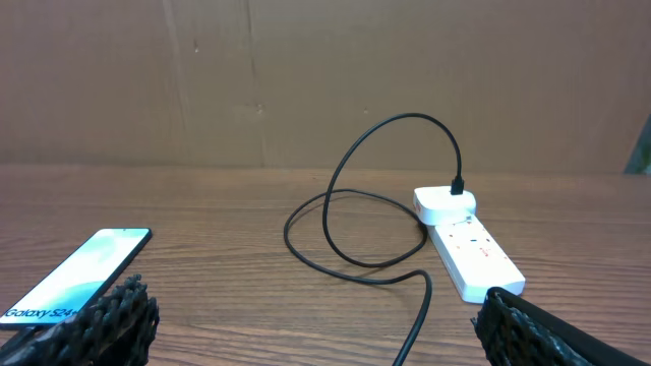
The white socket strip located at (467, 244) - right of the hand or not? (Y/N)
Y

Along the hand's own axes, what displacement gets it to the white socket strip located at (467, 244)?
right by 0.159 m, down by 0.144 m, forward by 0.233 m

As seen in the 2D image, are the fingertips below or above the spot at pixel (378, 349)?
above

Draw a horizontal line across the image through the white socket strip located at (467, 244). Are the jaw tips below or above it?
below

